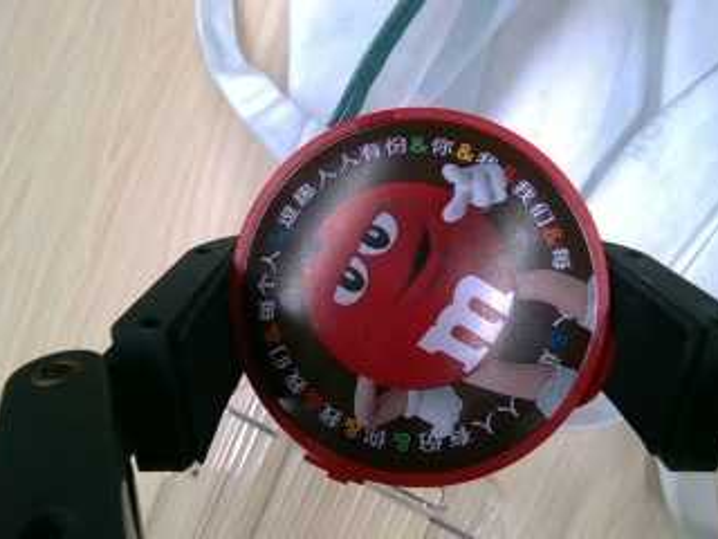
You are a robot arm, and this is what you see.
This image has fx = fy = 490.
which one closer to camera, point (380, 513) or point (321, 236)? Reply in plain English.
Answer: Between point (380, 513) and point (321, 236), the lens is nearest to point (321, 236).
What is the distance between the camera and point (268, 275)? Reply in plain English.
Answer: The z-distance from the camera to point (268, 275) is 8.2 cm.
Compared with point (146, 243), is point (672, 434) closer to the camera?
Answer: yes
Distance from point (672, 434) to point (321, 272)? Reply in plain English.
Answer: The real-world distance between point (321, 272) and point (672, 434) is approximately 5.8 cm.
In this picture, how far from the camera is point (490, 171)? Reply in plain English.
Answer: The distance between the lens and point (490, 171) is 7.5 cm.
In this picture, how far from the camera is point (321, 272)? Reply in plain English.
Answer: The depth at point (321, 272) is 7.9 cm.
